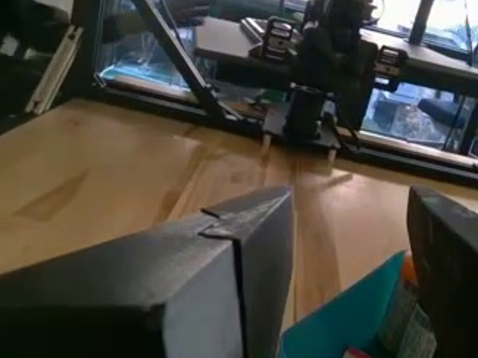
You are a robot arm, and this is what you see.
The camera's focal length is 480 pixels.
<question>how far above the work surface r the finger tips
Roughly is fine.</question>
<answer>22 centimetres.</answer>
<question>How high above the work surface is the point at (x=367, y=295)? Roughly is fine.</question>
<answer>5 centimetres.</answer>
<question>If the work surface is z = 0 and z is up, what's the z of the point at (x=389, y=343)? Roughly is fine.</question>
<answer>2 centimetres.</answer>
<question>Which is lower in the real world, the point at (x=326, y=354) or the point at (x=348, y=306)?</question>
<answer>The point at (x=326, y=354).</answer>
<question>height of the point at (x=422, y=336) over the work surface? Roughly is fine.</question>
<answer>6 centimetres.</answer>
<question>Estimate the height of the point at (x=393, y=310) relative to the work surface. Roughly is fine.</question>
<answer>4 centimetres.</answer>
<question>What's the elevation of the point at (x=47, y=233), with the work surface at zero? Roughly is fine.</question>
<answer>0 centimetres.</answer>
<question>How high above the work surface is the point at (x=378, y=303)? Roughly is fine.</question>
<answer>4 centimetres.</answer>
